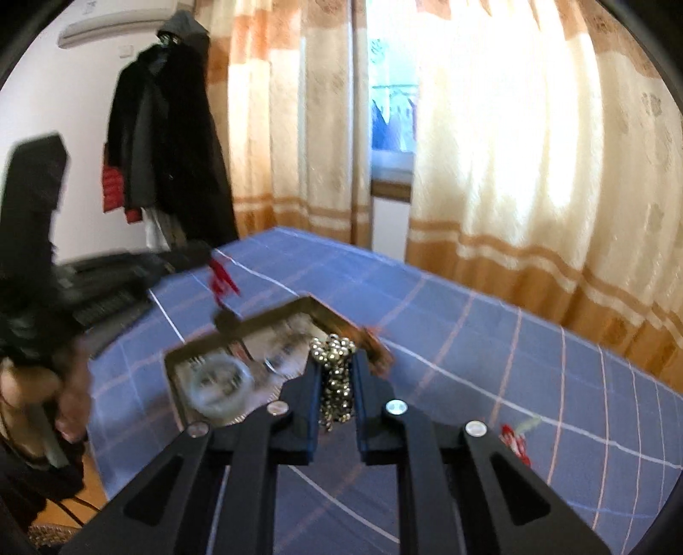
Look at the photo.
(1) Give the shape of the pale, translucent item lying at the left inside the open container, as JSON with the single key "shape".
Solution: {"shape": "ring"}
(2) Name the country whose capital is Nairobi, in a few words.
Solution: Kenya, in East Africa
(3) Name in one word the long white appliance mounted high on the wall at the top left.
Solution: Conditioner
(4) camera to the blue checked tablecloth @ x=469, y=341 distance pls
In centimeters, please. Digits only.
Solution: 30.4
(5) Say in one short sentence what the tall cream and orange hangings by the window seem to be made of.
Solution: They seem to be made of fabric.
